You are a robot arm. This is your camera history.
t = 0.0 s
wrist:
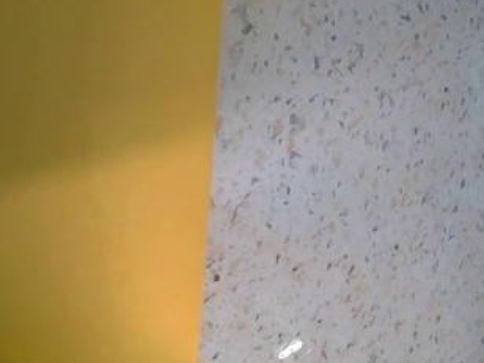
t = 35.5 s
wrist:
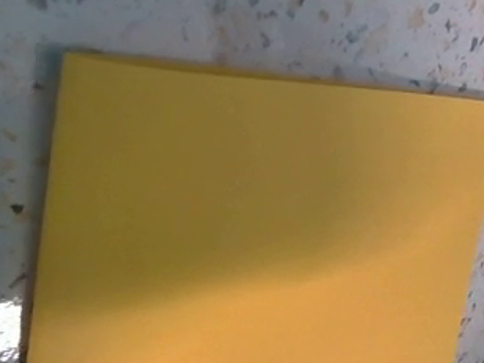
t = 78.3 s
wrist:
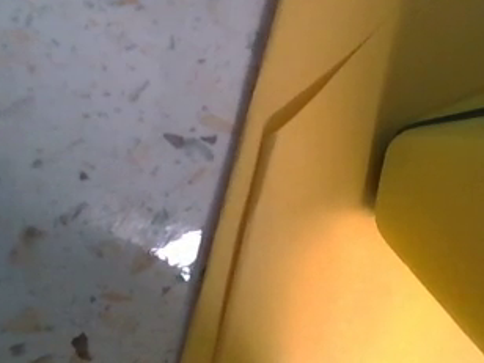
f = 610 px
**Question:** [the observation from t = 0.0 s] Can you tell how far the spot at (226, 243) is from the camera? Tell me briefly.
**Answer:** The camera is 15.0 cm from the spot at (226, 243).

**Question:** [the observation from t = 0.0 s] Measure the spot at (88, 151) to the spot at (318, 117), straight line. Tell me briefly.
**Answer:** I get 6.8 cm.

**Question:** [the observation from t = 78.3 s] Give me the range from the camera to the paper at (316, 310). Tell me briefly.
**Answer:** The depth is 8.9 cm.

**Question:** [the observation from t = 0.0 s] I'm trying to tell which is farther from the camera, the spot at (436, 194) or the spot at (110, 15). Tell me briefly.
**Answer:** It's the spot at (436, 194).

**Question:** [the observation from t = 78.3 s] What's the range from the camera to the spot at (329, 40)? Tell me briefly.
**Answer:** I'd estimate 7.7 cm.

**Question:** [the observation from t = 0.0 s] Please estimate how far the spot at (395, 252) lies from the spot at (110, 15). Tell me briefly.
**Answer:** ~13.4 cm

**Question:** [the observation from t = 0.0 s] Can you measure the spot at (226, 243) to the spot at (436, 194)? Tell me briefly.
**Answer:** Estimated: 10.4 cm.

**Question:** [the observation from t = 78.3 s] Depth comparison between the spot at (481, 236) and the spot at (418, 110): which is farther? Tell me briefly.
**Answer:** The spot at (418, 110) is farther.

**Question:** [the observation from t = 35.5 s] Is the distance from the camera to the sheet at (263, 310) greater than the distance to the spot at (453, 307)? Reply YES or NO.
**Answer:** NO

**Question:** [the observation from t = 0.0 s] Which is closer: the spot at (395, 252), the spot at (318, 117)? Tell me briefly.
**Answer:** That's the spot at (318, 117).

